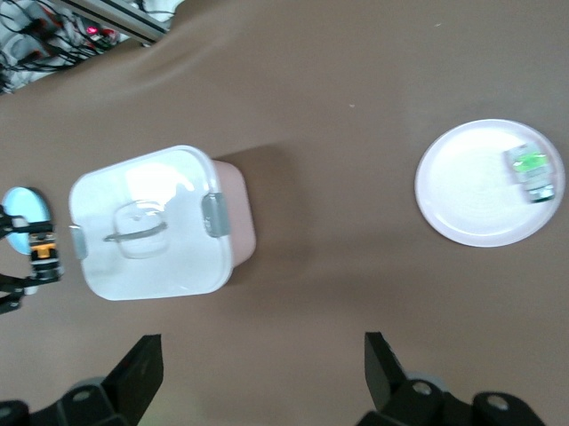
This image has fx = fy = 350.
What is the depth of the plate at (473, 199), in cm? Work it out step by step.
Physical size ≈ 18.2 cm
Edge pixels: (489, 120), (489, 246)
Size in pixels = 246 - 120 = 126 px
Distance = focal length * physical size / size in pixels = 350 * 18.2 / 126 = 50.6 cm
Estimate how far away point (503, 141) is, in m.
0.48
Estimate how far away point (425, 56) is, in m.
0.52
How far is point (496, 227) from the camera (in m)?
0.50
